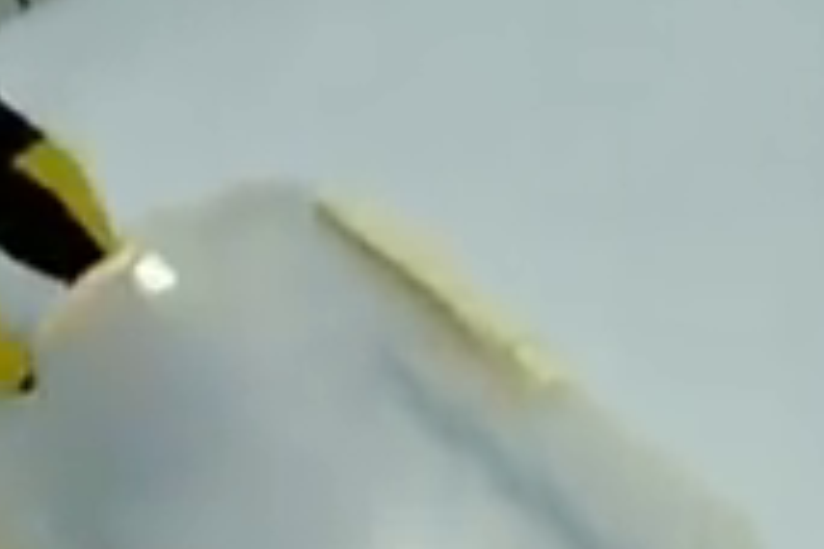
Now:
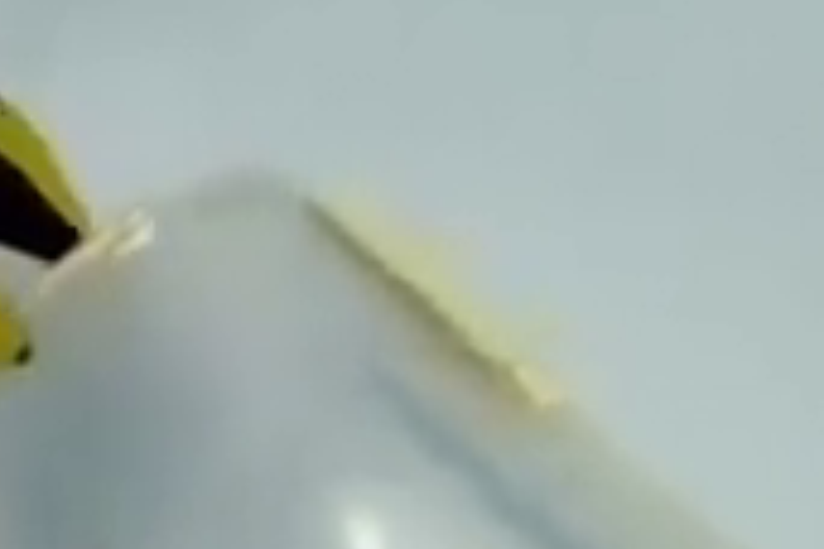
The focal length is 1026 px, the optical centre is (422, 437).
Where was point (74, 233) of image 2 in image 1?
[99, 252]
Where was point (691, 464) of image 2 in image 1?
[690, 429]
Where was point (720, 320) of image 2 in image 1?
[714, 292]
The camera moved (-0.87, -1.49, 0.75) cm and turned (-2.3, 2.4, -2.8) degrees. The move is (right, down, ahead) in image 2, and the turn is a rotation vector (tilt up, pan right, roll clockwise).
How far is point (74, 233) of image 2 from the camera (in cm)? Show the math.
Same point in image 1: (99, 252)
Lens distortion: too large to triangulate
Depth ≈ 23.9 cm
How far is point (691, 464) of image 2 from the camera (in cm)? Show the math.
Same point in image 1: (690, 429)
Lens distortion: small
Corrected for the turn = (690, 429) rotated by (2.3, -2.4, 2.8) degrees = (646, 400)
Shift in y = 400 - 464 = -64 px
Pixels from centre = 400 - 437 = -37 px
Depth = (focal length * move down - pixels from centre * move ahead) / shift = (1026 * (-1.49) - (-37) * 0.75) / (-64) = (-1528.74 - (-27.75)) / (-64) = -1500.99 / (-64) = 23.5 cm
